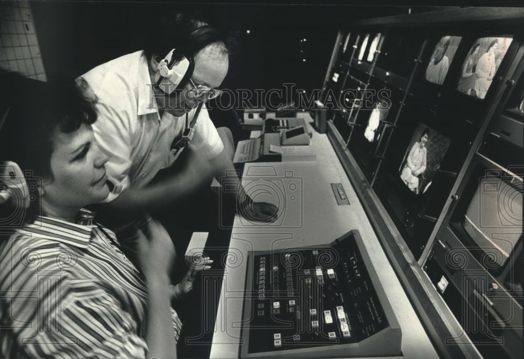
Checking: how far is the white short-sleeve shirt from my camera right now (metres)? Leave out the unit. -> 1.179
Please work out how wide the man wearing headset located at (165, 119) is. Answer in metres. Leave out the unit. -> 0.406
